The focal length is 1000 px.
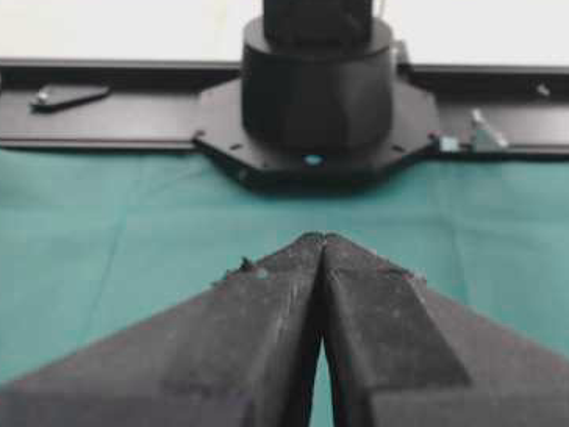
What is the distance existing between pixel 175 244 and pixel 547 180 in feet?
0.881

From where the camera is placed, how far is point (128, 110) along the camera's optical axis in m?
0.766

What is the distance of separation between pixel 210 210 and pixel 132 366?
1.909 feet

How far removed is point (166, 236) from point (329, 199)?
0.115 metres

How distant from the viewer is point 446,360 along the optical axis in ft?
0.229

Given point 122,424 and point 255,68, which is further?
point 255,68

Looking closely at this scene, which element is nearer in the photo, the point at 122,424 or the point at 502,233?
the point at 122,424

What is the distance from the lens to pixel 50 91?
786 mm

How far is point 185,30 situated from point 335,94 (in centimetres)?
198.8

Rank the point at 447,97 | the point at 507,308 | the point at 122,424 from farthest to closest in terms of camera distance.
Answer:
the point at 447,97, the point at 507,308, the point at 122,424

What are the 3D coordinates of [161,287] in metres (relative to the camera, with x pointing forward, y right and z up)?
(0.576, -0.071, -0.042)

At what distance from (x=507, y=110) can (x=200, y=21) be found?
192.7 centimetres

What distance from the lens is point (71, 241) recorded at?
2.007ft

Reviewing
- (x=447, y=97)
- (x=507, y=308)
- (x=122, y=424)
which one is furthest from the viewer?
(x=447, y=97)

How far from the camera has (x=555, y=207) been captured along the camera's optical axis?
0.666 meters

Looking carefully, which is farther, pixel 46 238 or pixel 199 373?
pixel 46 238

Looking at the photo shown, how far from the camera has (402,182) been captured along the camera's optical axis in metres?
0.684

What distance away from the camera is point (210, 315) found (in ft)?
0.269

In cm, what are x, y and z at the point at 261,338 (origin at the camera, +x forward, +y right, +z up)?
(7.7, -0.2, -1.0)

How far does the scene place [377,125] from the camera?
2.288 ft

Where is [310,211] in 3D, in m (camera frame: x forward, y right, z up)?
(0.651, 0.017, 0.001)

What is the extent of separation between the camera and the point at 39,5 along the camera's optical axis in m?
2.710

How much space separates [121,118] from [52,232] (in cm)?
16.0
